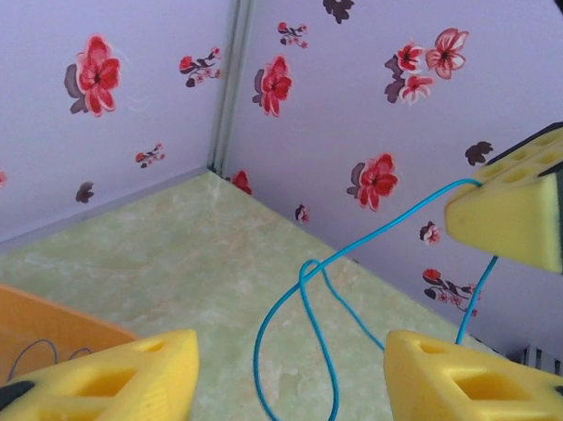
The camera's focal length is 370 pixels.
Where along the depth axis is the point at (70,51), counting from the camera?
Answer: 50.0 cm
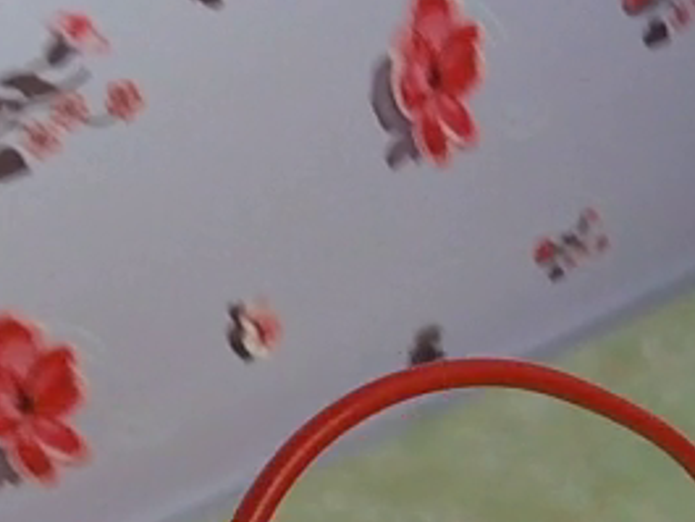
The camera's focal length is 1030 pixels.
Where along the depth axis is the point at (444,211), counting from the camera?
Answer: 73.0 cm
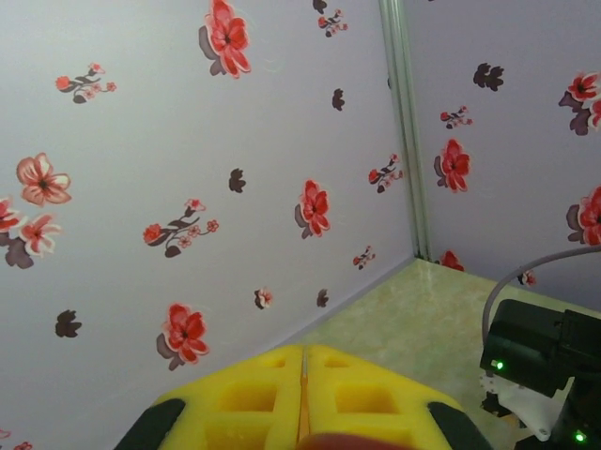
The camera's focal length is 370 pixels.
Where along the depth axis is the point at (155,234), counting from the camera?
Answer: 57.4 cm
